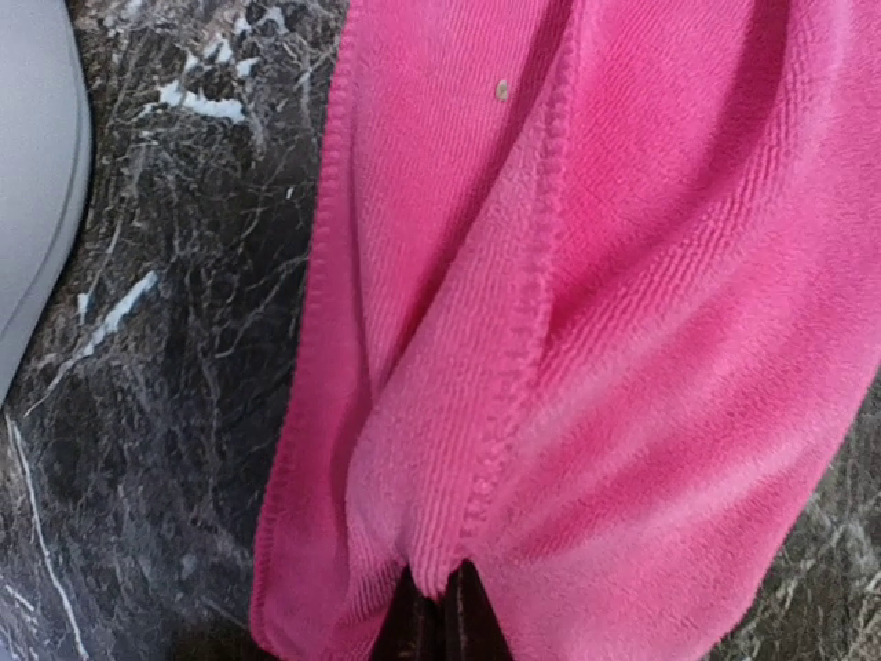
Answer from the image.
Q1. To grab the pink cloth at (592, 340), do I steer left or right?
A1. Right

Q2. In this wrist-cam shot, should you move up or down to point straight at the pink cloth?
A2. Up

